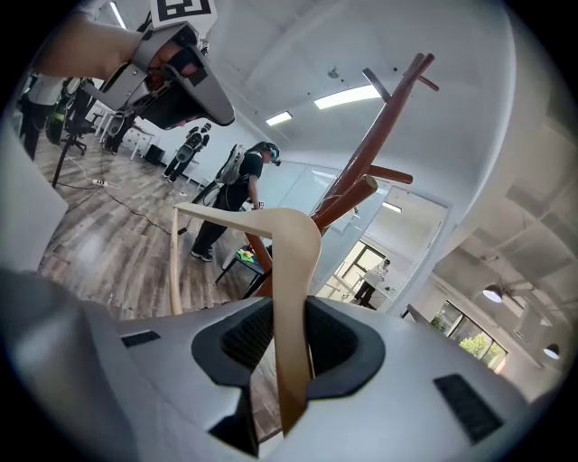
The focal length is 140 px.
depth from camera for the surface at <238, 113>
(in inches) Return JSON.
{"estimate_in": 135.3}
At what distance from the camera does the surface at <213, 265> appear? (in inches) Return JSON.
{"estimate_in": 60.2}
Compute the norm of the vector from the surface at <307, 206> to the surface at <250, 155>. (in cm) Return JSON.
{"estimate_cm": 187.7}
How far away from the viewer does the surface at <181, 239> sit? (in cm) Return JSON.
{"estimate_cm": 153.2}
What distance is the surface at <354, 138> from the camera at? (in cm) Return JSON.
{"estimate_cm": 261.0}
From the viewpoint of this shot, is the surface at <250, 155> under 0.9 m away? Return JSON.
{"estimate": false}
